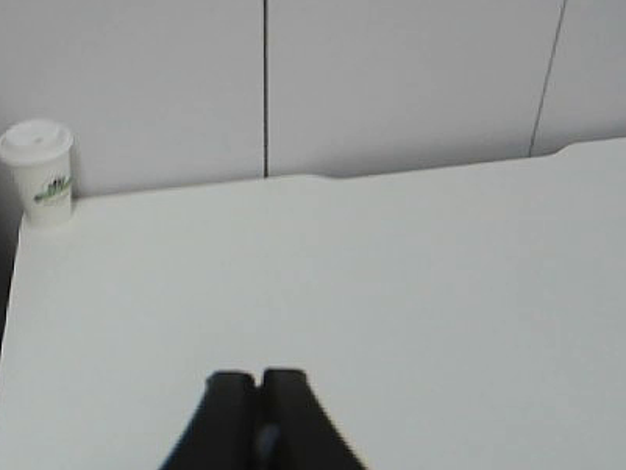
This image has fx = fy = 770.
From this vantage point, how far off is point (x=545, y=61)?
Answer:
Depth: 112.6 centimeters.
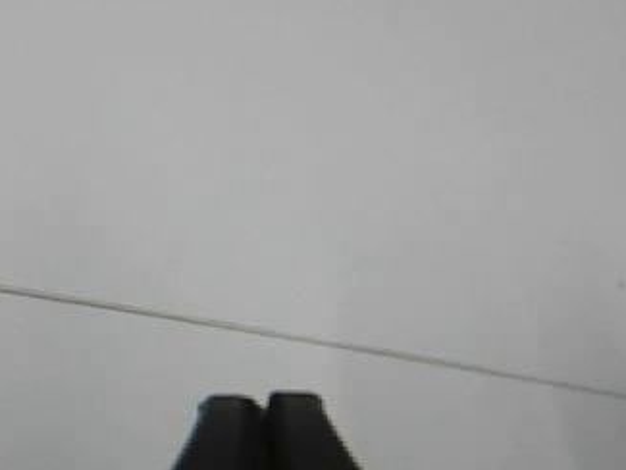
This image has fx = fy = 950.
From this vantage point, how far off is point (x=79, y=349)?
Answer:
Depth: 50.9 centimeters.
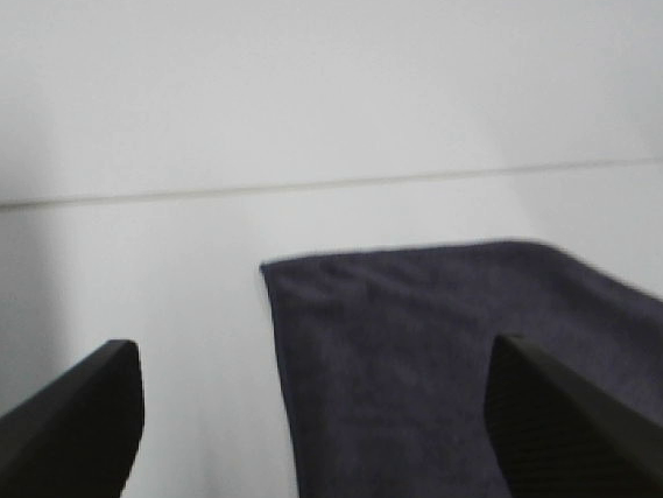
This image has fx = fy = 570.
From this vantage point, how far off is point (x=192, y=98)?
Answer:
Depth: 49.4 centimeters.
